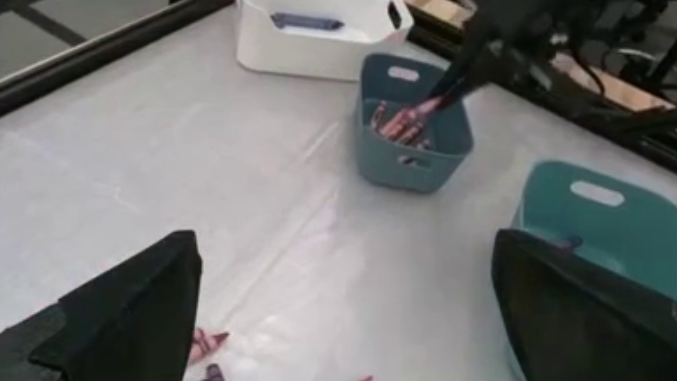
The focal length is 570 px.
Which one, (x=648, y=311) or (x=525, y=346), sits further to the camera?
(x=525, y=346)

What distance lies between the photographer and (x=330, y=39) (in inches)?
24.36

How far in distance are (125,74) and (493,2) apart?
0.37 m

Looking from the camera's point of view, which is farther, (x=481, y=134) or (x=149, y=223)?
(x=481, y=134)

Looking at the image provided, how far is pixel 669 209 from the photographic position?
21.53 inches

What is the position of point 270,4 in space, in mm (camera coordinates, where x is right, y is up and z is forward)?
(-86, 235, 703)

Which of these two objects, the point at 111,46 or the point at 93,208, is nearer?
the point at 93,208

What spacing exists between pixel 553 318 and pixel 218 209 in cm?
41.7

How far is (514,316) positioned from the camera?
0.10 meters

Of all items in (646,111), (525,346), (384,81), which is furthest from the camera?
(646,111)

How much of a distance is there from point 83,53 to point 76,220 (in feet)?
0.70

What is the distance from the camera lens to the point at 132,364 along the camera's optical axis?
0.244 feet

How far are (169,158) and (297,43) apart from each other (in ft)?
0.67

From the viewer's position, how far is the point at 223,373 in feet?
1.25

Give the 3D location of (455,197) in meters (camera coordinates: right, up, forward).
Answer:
(0.117, -0.006, 0.589)

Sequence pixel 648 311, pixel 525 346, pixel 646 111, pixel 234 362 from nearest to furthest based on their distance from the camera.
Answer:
pixel 648 311 < pixel 525 346 < pixel 234 362 < pixel 646 111

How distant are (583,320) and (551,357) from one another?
0.01m

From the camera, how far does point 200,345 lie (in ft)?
1.27

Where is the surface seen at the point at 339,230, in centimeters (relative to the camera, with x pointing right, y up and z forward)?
(-0.1, -3.5, 50.8)

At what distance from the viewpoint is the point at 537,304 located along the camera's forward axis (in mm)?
94

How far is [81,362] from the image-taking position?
0.201ft

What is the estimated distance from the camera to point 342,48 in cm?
62.9

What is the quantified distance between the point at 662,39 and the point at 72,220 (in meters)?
2.78
